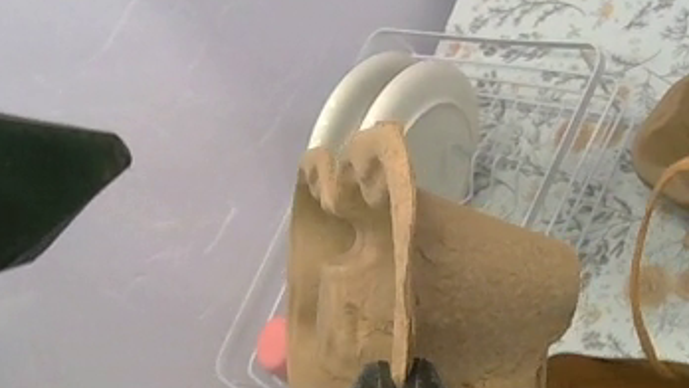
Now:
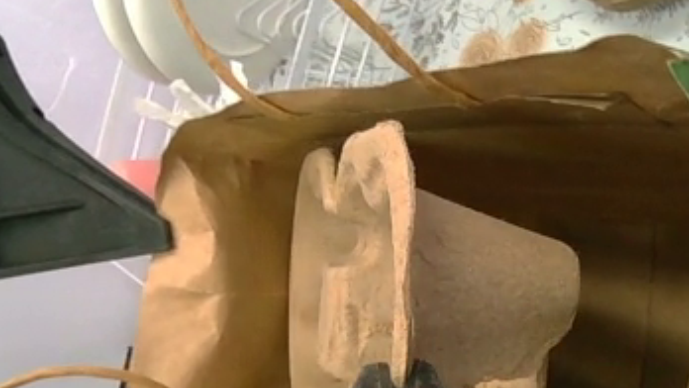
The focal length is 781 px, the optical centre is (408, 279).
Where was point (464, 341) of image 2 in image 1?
moved
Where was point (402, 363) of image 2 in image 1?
moved
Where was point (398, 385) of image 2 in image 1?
on the gripper
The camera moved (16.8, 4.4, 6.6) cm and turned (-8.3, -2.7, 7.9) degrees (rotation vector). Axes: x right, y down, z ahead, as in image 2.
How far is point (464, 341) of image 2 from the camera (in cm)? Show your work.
Match in image 1: it moved, so can't triangulate
Depth ≈ 15.6 cm
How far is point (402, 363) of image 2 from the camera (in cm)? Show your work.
Match in image 1: it moved, so can't triangulate
Depth ≈ 13.3 cm
